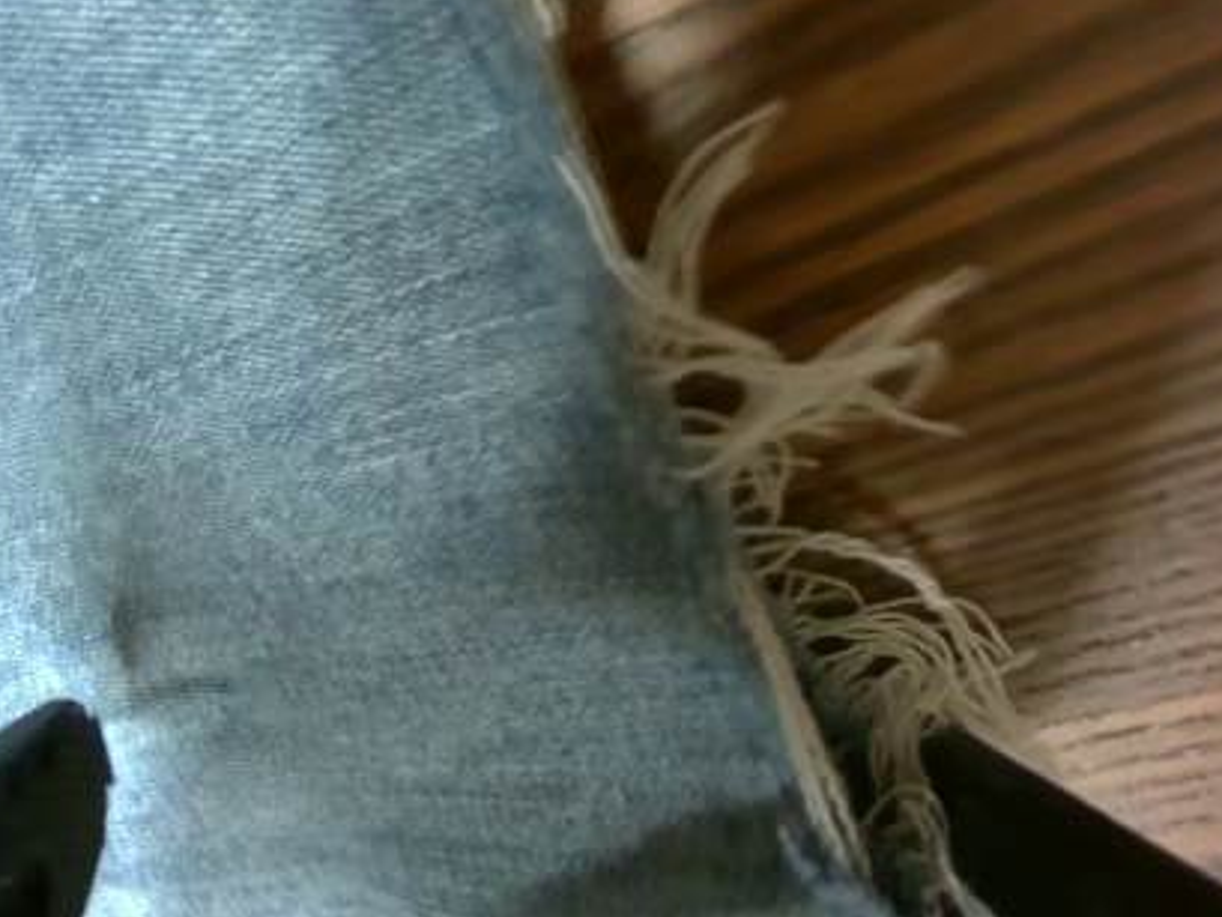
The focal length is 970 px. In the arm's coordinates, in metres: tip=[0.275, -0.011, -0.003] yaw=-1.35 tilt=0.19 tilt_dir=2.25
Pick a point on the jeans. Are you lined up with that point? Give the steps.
Jeans: pixel (88, 389)
Where the gripper would land: (479, 757)
Error right in the image ≈ -0.035 m
Error up in the image ≈ 0.037 m
Image right, in the arm's axes = (cos(yaw), sin(yaw)) = (cos(-1.35), sin(-1.35)) = (0.219, -0.976)
Image up, in the arm's axes = (-sin(yaw), cos(yaw)) = (0.976, 0.219)
Move = error right × image right + error up × image up = -0.035 × (0.219, -0.976) + 0.037 × (0.976, 0.219) = (0.028, 0.042) m
Target = tip + move = (0.275, -0.011) + (0.028, 0.042) = (0.303, 0.031) m
Length of the move = √(0.028² + 0.042²) = 0.050 m
Lined up (within 0.02 m)? 0.050 ≥ 0.02, so no
